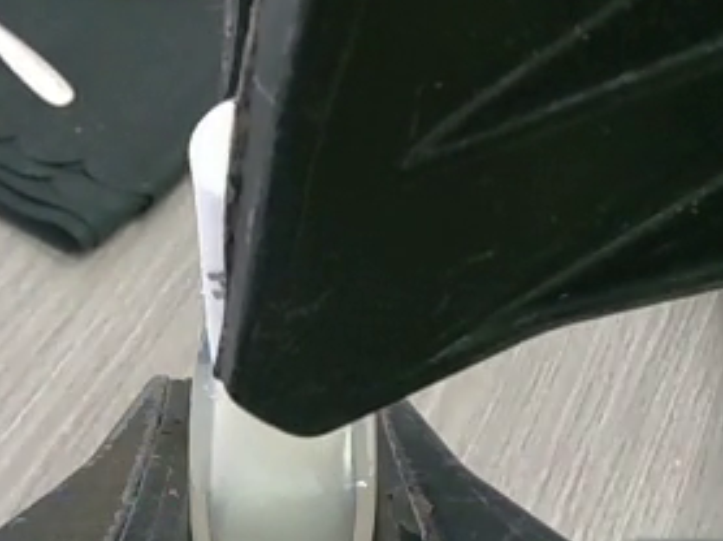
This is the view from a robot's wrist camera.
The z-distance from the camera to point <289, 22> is 6.0 centimeters.
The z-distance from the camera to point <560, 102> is 6.6 centimeters.
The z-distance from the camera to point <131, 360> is 39.5 centimeters.
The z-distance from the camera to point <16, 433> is 37.1 centimeters.
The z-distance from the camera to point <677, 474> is 38.3 centimeters.
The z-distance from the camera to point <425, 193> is 7.2 centimeters.
